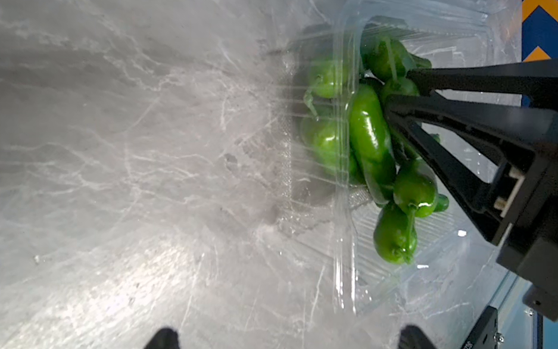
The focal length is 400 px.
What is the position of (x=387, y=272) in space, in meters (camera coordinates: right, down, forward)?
(0.083, 0.068, 0.311)

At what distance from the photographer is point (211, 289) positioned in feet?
0.634

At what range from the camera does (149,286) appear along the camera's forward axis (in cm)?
17.0

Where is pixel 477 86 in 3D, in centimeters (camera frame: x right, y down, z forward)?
(10.2, -4.3, 19.8)

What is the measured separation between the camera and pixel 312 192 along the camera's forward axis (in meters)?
0.234

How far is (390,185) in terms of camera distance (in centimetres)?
21.0

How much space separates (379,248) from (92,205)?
0.139 metres

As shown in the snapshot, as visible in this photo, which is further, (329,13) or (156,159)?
(329,13)

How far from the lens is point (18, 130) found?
5.04 inches

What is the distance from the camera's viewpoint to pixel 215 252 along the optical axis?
0.191m

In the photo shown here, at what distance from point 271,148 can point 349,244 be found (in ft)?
0.300

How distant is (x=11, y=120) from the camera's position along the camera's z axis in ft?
0.413

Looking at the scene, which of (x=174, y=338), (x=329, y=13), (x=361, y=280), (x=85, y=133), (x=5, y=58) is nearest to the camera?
(x=174, y=338)

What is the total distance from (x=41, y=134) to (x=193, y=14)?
0.072 metres

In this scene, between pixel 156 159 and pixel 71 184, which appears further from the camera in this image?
pixel 156 159

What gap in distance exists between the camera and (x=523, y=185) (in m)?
0.163

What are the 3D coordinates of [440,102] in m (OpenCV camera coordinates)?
(0.079, -0.034, 0.190)

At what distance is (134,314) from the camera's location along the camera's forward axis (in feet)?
0.550

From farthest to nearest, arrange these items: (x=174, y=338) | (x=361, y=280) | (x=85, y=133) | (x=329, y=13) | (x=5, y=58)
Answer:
(x=361, y=280) → (x=329, y=13) → (x=85, y=133) → (x=5, y=58) → (x=174, y=338)

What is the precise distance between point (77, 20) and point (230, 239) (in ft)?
0.360

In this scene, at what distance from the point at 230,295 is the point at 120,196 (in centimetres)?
7.5

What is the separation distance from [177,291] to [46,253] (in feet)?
0.186

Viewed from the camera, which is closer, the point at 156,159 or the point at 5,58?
the point at 5,58
